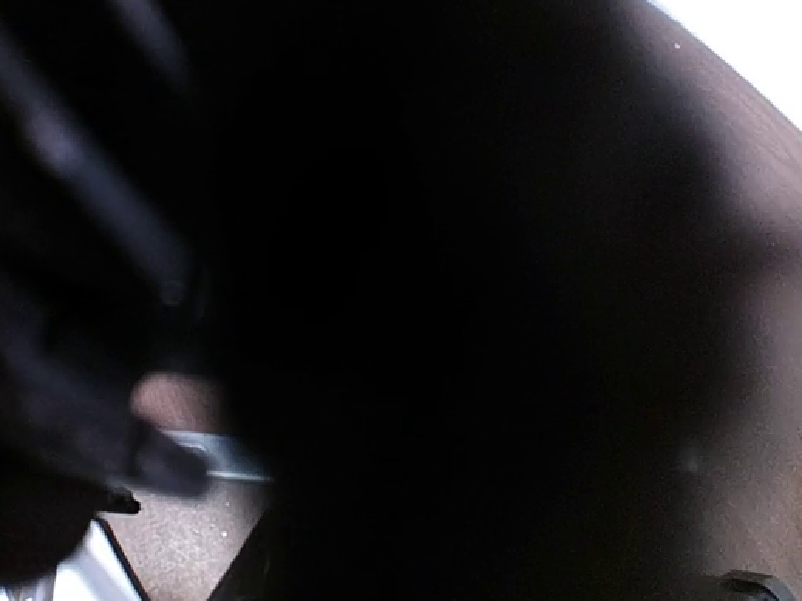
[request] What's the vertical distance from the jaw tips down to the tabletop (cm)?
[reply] 18.0
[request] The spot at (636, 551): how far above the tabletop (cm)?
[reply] 0.0
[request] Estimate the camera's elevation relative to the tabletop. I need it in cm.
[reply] 28.7
